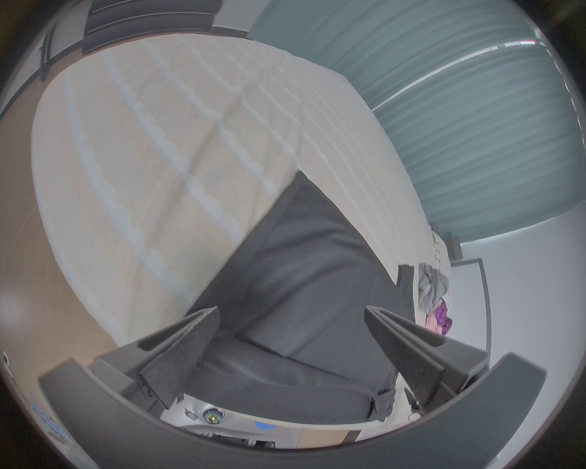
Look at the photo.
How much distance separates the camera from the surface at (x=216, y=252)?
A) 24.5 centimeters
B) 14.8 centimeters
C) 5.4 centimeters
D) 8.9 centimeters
B) 14.8 centimeters
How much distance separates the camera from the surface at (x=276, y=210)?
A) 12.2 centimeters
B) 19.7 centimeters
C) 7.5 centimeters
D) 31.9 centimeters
B) 19.7 centimeters
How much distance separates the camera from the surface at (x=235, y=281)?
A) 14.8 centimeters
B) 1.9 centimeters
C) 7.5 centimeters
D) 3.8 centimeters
A) 14.8 centimeters
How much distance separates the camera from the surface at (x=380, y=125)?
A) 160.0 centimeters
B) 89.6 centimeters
B) 89.6 centimeters
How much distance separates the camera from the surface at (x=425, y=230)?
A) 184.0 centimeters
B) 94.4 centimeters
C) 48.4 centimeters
B) 94.4 centimeters
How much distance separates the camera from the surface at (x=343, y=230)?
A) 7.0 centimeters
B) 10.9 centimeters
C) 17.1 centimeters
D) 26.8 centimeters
D) 26.8 centimeters
